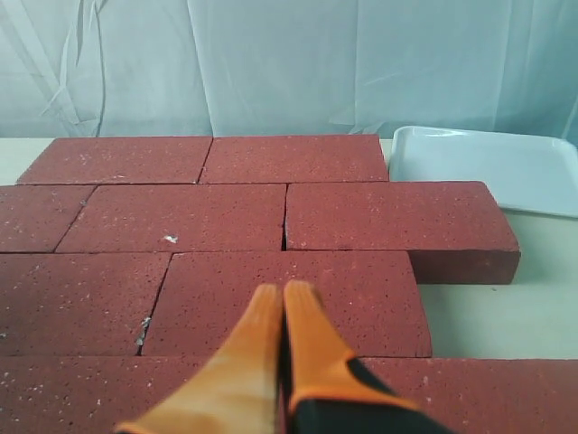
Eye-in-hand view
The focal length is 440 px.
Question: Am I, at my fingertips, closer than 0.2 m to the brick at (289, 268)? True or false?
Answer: False

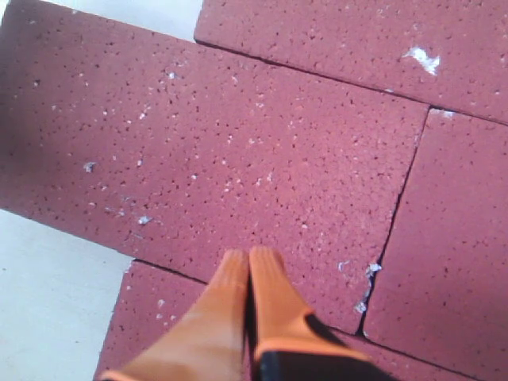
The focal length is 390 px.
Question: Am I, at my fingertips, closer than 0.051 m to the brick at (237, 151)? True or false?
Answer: False

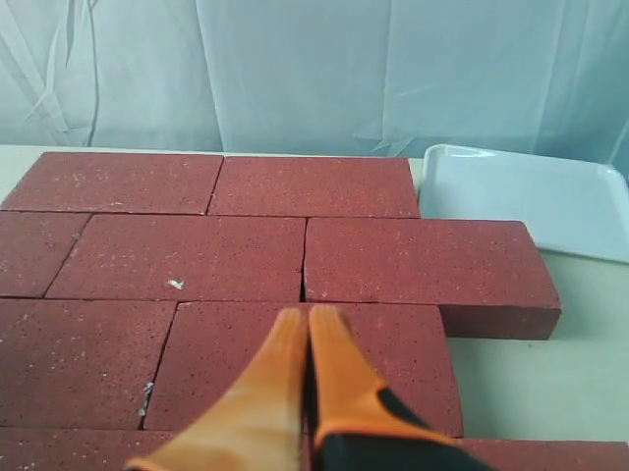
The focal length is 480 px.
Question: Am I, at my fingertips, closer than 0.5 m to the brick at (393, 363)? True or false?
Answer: True

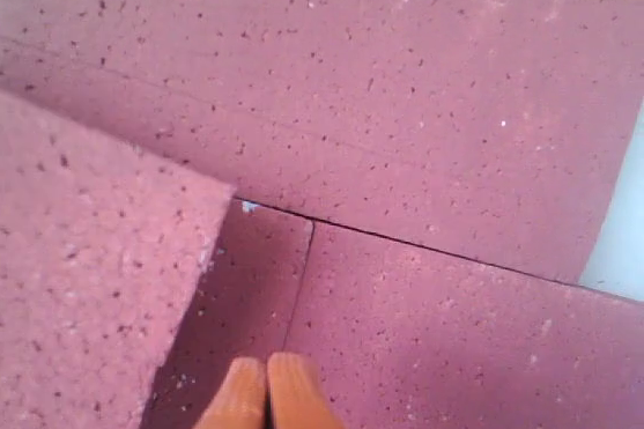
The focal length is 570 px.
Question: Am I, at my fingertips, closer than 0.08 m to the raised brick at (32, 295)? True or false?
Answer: True

